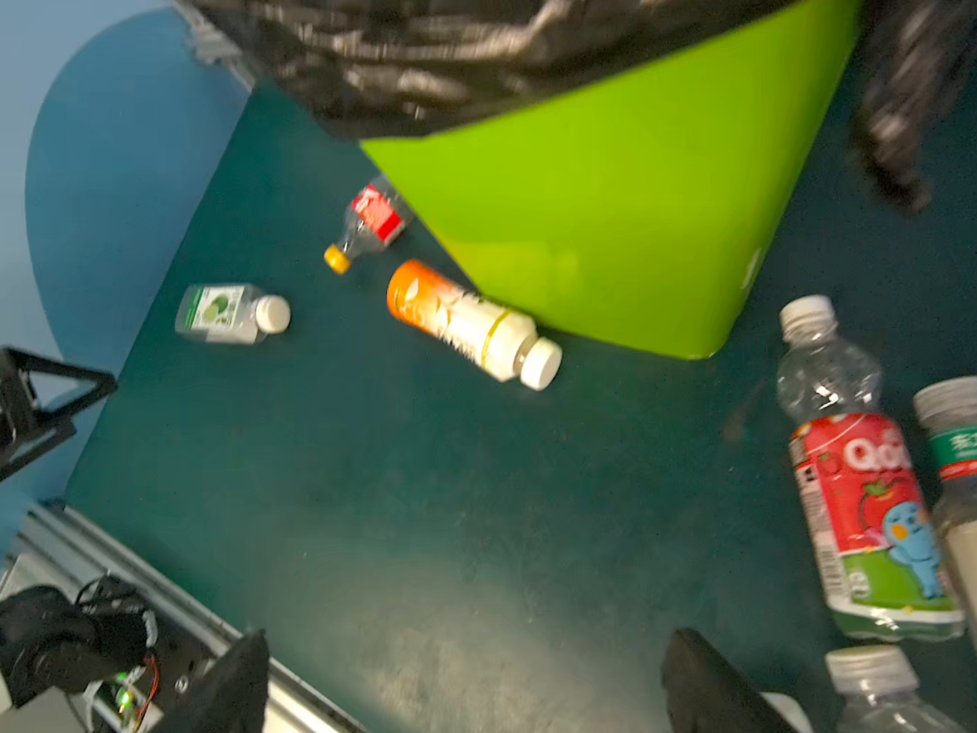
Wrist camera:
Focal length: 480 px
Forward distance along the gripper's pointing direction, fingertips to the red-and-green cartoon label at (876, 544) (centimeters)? 14.9
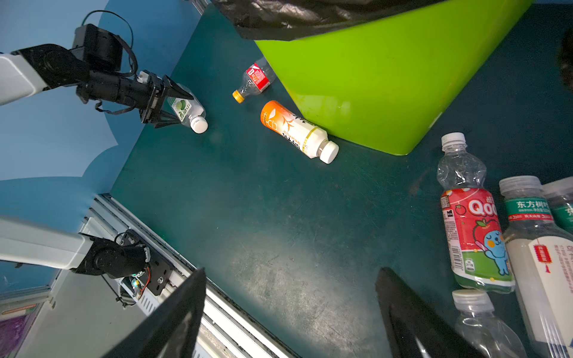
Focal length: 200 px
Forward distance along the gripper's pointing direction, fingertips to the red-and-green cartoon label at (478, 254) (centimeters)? 12.0
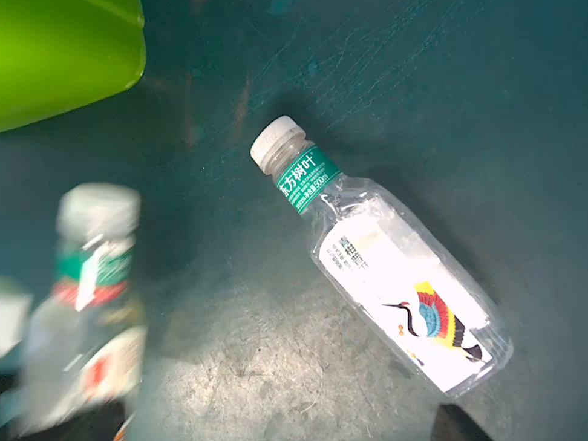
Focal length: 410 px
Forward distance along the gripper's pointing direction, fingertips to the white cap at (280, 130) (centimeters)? 21.2
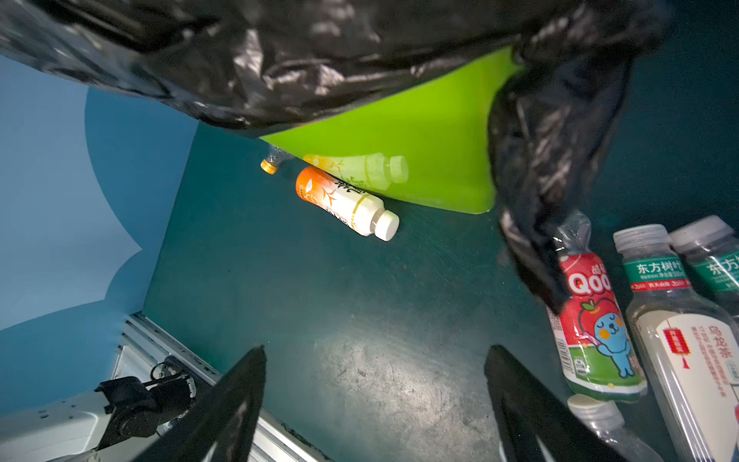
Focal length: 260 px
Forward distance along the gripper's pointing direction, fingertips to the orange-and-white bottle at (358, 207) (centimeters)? 28.2
